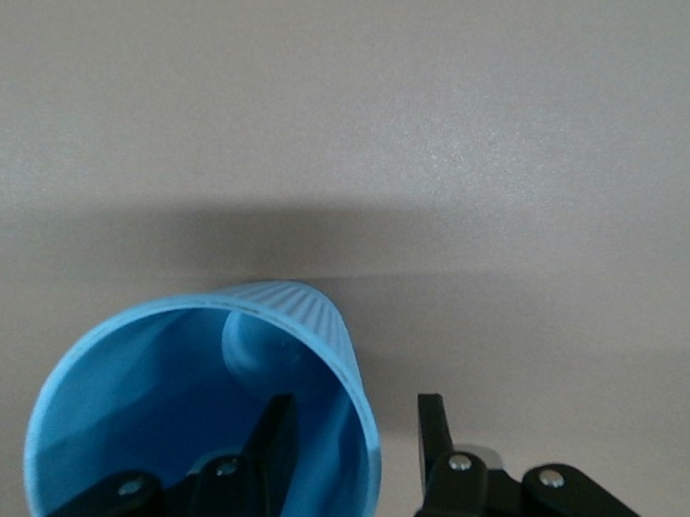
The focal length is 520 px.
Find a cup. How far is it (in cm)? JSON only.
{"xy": [164, 391], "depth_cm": 17.9}
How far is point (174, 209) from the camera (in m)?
0.214
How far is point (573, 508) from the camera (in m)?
0.098
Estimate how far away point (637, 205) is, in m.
0.219
